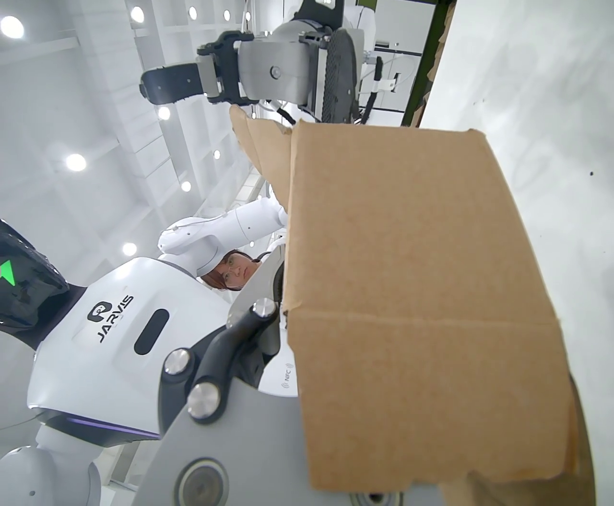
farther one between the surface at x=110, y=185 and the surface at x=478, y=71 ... surface at x=110, y=185
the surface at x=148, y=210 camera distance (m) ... 4.31
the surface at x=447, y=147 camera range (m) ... 0.09
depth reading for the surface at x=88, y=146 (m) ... 3.38
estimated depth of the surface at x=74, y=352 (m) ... 0.28
